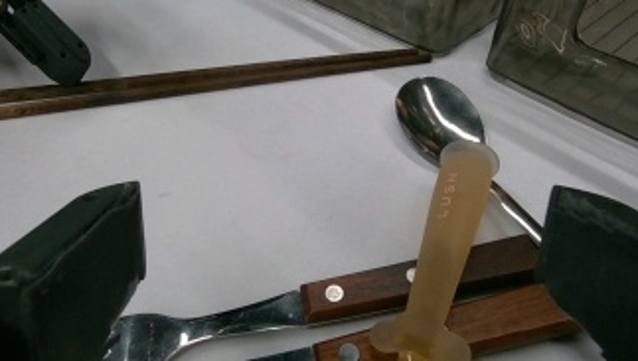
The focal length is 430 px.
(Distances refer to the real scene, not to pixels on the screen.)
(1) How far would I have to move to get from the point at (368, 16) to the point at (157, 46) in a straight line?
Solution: ~12.9 cm
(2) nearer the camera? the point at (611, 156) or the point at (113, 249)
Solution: the point at (113, 249)
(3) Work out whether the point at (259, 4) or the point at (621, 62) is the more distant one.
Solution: the point at (259, 4)
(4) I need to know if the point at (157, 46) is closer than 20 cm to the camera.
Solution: no
